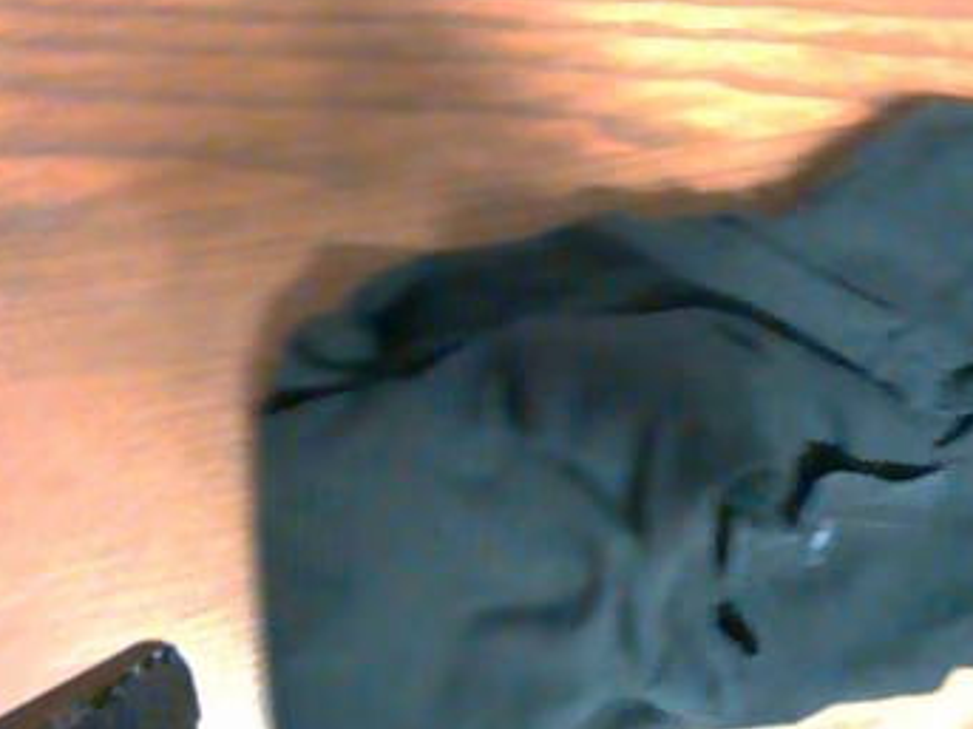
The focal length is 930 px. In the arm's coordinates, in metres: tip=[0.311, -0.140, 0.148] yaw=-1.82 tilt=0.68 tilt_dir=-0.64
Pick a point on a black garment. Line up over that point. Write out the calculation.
Black garment: at (713, 472)
Where the gripper would land: (448, 579)
Gap right in the image ≈ 0.067 m
Gap up in the image ≈ 0.028 m
Image right, in the arm's axes = (cos(yaw), sin(yaw)) = (cos(-1.82), sin(-1.82)) = (-0.247, -0.969)
Image up, in the arm's axes = (-sin(yaw), cos(yaw)) = (0.969, -0.247)
Move = gap right * image right + gap up * image up = 0.067 * (-0.247, -0.969) + 0.028 * (0.969, -0.247) = (0.011, -0.072) m
Target = tip + move = (0.311, -0.140) + (0.011, -0.072) = (0.322, -0.212) m
Length of the move = sqrt(0.011^2 + (-0.072)^2) = 0.073 m
Lined up already (within 0.02 m)? 0.073 >= 0.02, so no
